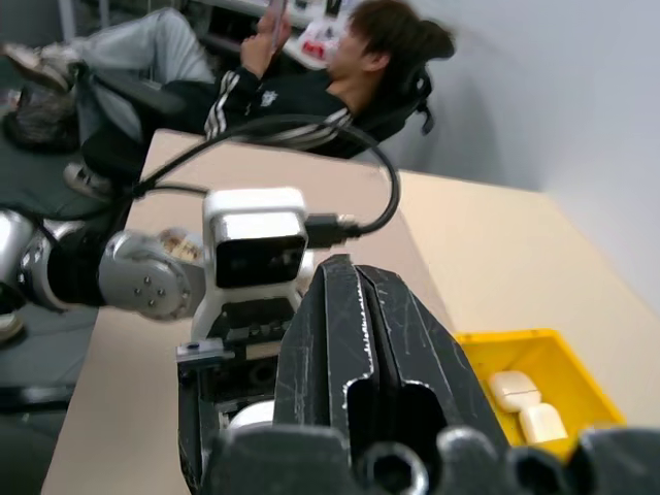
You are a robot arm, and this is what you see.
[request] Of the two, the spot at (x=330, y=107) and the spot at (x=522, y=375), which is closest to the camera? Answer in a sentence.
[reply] Of the spot at (x=330, y=107) and the spot at (x=522, y=375), the shallower in depth is the spot at (x=522, y=375).
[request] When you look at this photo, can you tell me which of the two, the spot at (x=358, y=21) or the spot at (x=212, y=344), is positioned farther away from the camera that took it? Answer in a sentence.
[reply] Between the spot at (x=358, y=21) and the spot at (x=212, y=344), the more distant from the lens is the spot at (x=358, y=21).
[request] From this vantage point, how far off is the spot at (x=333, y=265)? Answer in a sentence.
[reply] The camera sees the spot at (x=333, y=265) at a depth of 8.6cm.
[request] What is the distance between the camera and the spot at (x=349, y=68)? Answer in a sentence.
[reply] The distance between the lens and the spot at (x=349, y=68) is 93.8cm.
